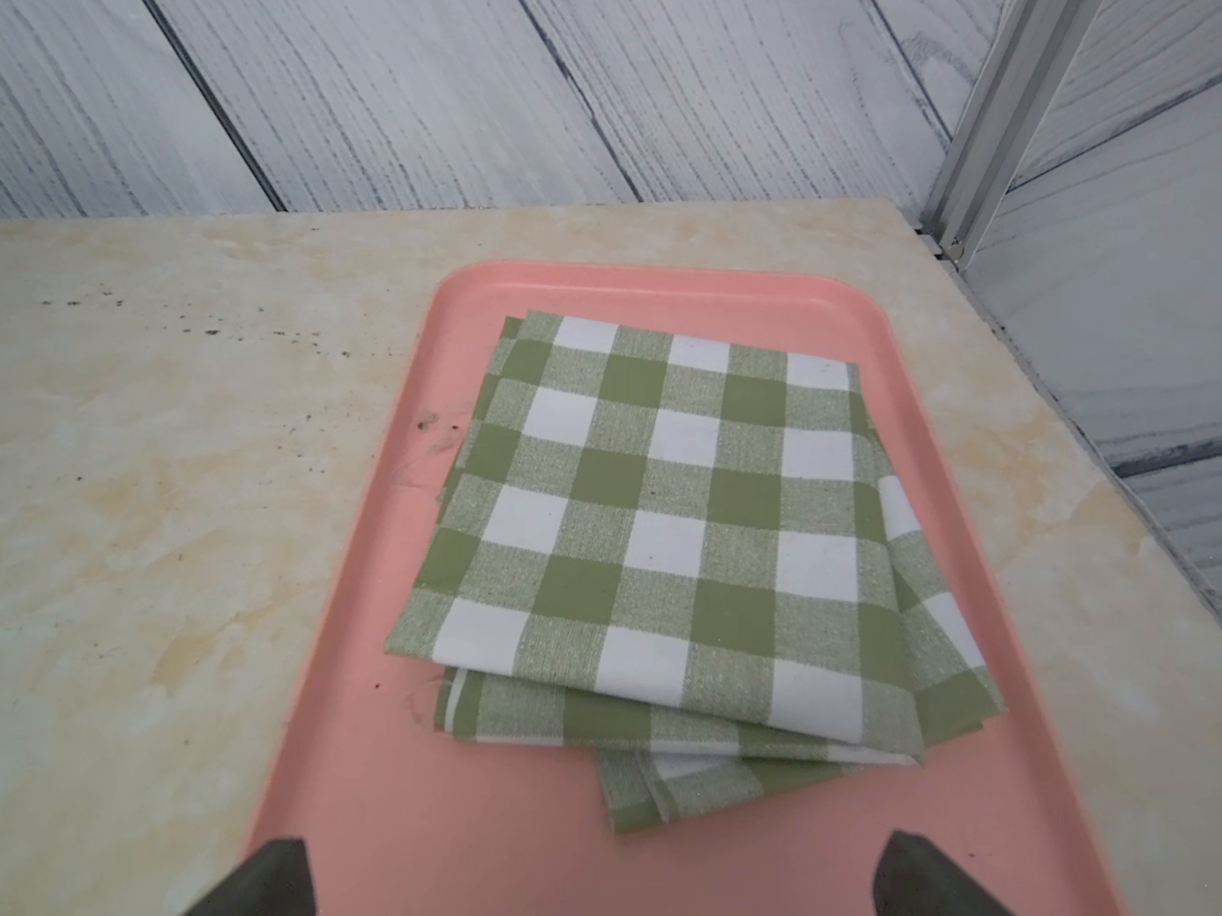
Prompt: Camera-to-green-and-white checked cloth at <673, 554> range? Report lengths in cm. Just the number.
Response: 19.1

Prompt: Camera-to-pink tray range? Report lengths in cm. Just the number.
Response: 14.8

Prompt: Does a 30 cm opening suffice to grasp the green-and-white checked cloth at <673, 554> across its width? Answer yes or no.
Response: yes

